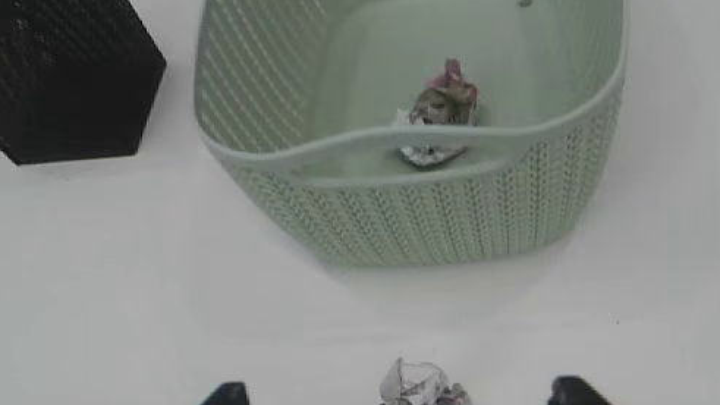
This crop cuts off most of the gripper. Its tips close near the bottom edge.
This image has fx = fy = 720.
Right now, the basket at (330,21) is 0.308m from the gripper tips.
